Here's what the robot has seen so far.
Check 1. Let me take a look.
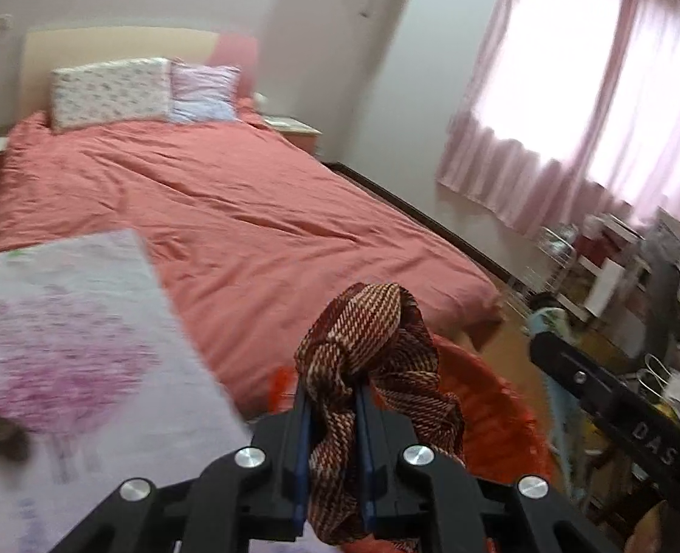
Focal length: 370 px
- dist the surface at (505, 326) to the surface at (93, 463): 2.016 metres
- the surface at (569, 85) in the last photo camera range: 1.727 metres
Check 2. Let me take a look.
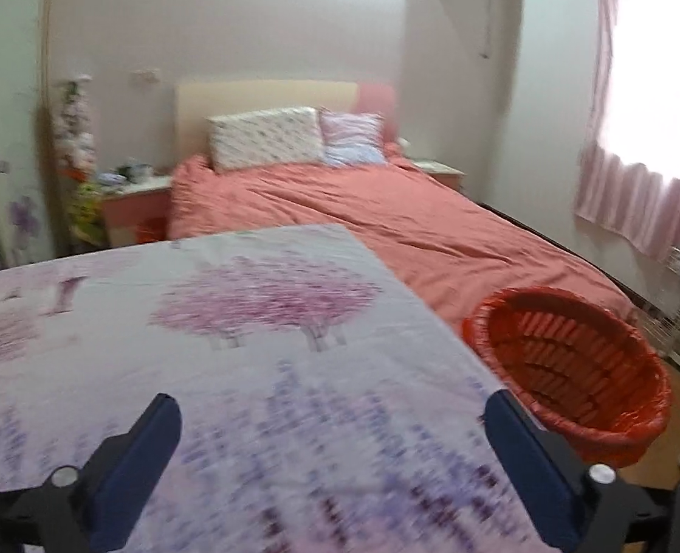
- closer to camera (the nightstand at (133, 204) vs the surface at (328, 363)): the surface at (328, 363)
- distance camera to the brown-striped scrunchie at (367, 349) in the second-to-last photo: 0.112 metres
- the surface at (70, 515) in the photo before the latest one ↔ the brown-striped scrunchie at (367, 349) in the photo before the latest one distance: 0.218 metres
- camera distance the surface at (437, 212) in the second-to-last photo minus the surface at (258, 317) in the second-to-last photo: 1.947 metres
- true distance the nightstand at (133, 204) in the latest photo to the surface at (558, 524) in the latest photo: 2.156 metres
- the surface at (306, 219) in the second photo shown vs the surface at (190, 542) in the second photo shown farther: the surface at (306, 219) in the second photo shown
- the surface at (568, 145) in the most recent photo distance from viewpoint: 2.297 metres
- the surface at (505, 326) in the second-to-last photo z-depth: 1.890 metres
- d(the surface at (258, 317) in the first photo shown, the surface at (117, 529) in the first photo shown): 0.696 metres
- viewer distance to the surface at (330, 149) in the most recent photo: 2.213 metres
